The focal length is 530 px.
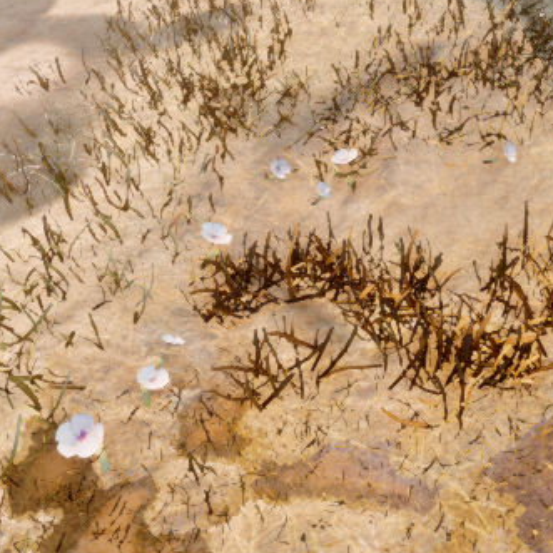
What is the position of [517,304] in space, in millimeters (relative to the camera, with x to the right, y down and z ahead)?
(1642, 193, 3409)

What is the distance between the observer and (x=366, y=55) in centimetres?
611

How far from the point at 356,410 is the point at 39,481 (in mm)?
1899

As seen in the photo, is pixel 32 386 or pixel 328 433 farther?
pixel 32 386

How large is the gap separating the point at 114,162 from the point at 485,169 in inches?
141

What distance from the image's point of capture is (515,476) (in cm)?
277

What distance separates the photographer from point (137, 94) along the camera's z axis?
661 centimetres

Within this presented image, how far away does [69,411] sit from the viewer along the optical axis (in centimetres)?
362

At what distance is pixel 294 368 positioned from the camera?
12.3 feet

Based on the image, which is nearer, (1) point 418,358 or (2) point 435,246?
(1) point 418,358

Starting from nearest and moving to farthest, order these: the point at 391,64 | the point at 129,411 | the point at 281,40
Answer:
the point at 129,411 → the point at 391,64 → the point at 281,40

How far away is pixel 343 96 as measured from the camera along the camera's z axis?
5479 millimetres

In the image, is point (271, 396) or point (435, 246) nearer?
point (271, 396)

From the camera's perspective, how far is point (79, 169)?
5.62m

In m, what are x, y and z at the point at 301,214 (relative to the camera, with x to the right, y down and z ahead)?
(0.28, -0.58, 5.17)

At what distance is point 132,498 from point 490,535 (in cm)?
205

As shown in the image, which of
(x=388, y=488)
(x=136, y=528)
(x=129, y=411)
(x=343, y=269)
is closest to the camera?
(x=388, y=488)

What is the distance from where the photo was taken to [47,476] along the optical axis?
3332 mm

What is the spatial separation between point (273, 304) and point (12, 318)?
6.13 ft

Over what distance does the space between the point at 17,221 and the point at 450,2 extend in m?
5.48

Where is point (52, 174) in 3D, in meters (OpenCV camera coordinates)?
(-2.05, -0.95, 5.52)

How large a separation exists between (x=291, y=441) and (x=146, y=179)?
9.85 ft

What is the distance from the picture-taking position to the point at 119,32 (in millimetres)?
8004
